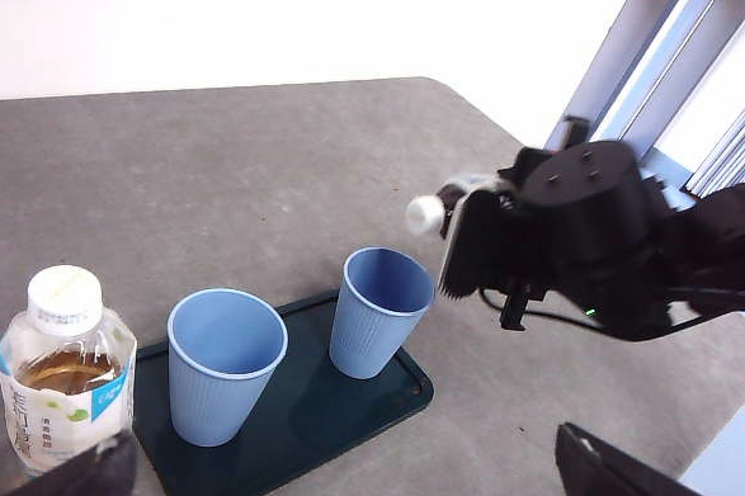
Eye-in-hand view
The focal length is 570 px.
forward end effector travel left to the tray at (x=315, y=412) ... 34.5 centimetres
required lateral move for the bottle ... left
the tray lateral side relative to the gripper ... left
